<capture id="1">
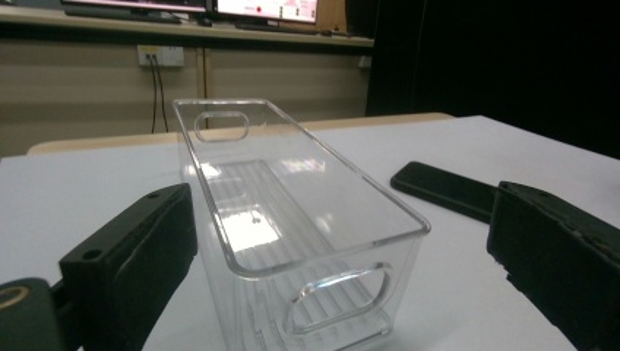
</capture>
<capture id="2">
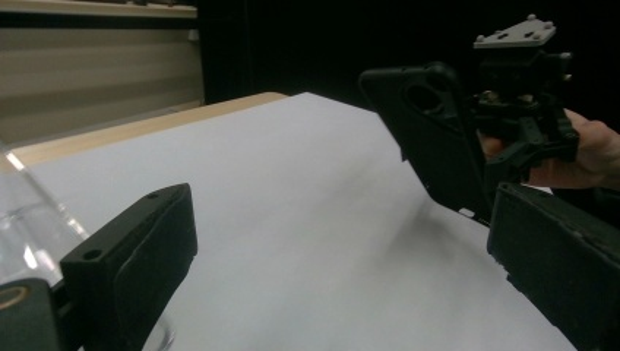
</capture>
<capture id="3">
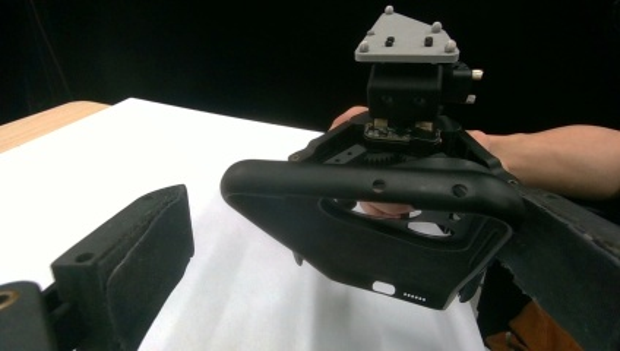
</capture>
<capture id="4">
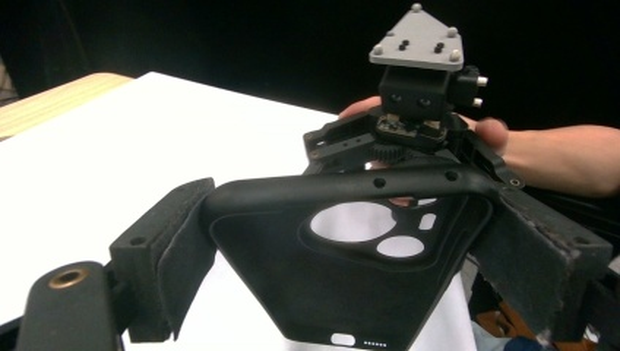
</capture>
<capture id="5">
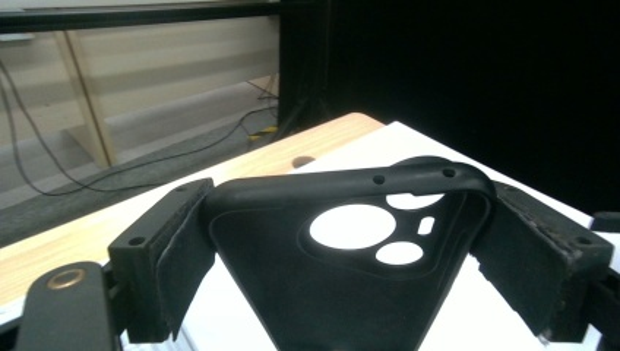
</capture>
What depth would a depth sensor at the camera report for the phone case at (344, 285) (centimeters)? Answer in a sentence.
It's roughly 10.0cm from the lens.
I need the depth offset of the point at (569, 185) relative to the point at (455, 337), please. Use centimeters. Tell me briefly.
55.6cm.
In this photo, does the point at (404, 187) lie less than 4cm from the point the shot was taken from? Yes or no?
no
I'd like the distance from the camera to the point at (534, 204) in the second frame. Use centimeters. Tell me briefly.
Roughly 7.6cm.
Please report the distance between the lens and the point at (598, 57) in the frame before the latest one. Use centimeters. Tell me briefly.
Looks like 74.7cm.
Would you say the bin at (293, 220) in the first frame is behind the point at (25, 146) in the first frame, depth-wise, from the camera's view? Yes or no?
no
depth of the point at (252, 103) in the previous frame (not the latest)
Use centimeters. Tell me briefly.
Approximately 52.9cm.
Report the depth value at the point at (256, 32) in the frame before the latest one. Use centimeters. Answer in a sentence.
I'd say 95.0cm.
